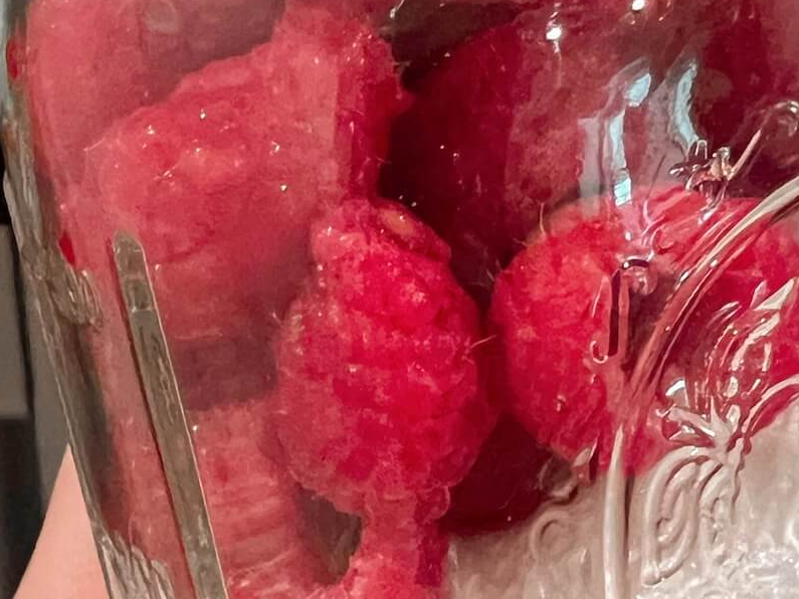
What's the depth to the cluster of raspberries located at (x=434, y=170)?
14.9 centimeters
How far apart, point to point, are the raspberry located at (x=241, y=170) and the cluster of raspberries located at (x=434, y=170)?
1.4 centimeters
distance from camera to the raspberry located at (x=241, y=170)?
14.8 centimeters
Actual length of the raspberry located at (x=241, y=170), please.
2.8 centimeters
